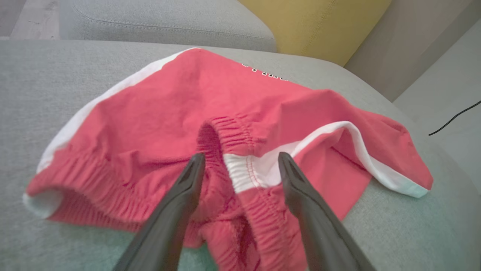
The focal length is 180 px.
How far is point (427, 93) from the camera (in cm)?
76.3
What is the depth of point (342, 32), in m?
0.585
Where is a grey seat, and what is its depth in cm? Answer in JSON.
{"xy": [212, 23], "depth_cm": 46.2}
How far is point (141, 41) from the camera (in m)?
0.376
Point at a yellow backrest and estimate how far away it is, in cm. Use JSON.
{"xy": [321, 28], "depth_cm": 55.6}
